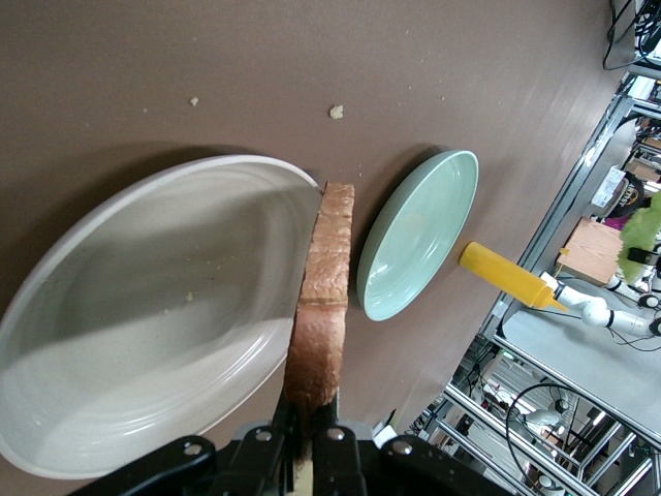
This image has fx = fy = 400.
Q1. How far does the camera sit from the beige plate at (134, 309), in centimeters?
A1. 20.2 cm

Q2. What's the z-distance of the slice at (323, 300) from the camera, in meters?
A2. 0.139 m

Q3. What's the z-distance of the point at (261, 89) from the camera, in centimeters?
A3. 20.1 cm

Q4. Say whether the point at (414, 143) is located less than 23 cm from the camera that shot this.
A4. No

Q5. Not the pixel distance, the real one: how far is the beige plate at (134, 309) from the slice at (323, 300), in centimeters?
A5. 11.7 cm

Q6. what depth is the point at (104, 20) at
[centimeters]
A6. 13.8 cm

